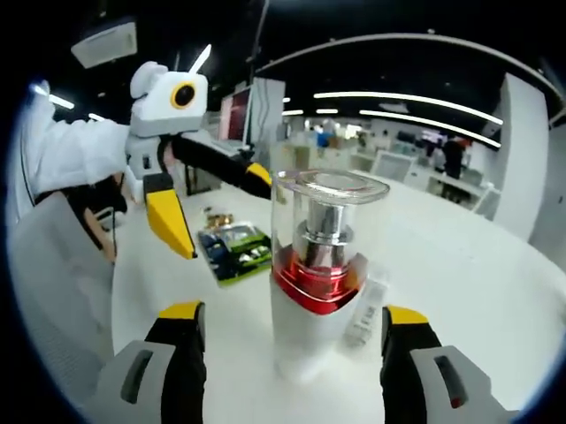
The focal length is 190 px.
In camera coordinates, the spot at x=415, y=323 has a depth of 0.068 m.
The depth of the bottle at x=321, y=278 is 0.070 m.
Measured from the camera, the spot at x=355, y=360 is 0.139 m away.
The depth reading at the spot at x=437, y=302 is 0.194 m.
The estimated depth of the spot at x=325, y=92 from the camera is 3.583 m.
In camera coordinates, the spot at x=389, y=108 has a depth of 3.094 m.
